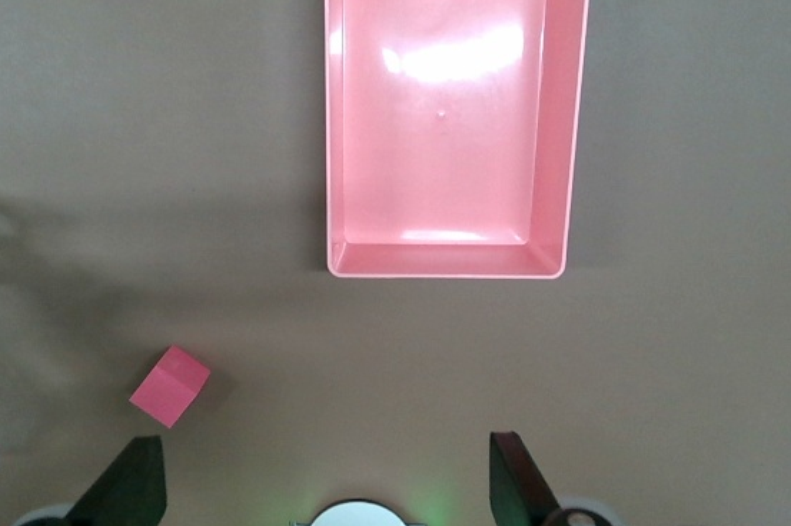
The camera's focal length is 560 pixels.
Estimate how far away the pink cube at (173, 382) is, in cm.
64.2
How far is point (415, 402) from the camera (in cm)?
71.4
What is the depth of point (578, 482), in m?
0.736
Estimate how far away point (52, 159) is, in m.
0.648
